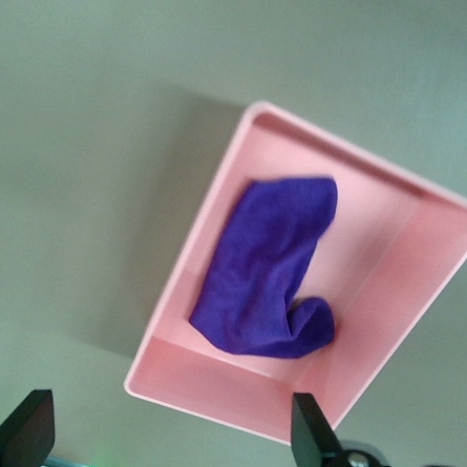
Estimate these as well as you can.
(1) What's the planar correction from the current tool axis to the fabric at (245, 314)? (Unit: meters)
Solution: 0.062 meters to the right / 0.048 meters down
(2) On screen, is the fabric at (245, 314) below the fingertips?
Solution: no
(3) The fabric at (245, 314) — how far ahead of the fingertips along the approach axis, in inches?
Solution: 12.2 inches
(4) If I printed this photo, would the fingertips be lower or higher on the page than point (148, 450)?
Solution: higher
